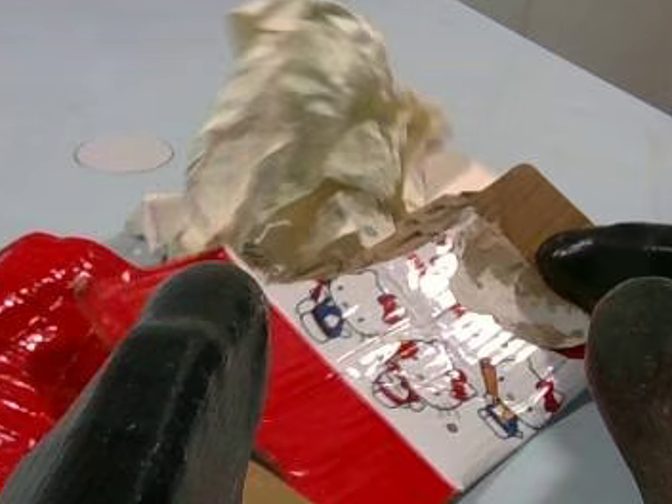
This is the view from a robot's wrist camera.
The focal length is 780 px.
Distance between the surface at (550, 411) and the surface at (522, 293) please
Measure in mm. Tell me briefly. Best guess: 45 mm.
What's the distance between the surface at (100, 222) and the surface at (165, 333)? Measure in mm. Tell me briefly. Around 289 mm, point to point.
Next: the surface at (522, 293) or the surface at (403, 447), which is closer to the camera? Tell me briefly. The surface at (403, 447), I think.
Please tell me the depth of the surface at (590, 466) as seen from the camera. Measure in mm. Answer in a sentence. It's about 249 mm away.
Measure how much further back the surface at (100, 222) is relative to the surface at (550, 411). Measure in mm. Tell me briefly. Close to 91 mm.
